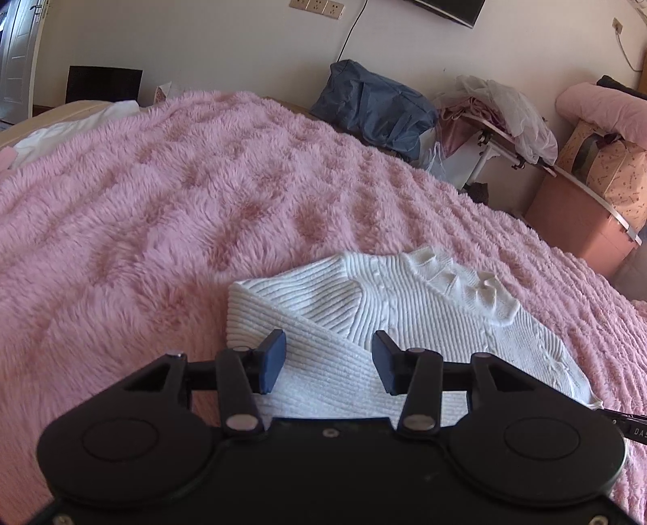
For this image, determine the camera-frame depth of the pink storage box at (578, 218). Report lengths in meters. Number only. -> 1.049
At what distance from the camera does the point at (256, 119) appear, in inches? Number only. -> 18.6
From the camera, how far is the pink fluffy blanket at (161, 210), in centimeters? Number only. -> 22.3
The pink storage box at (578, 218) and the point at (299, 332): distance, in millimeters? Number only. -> 1469
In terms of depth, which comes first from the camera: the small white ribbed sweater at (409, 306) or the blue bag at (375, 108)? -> small white ribbed sweater
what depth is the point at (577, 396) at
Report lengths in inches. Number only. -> 9.2
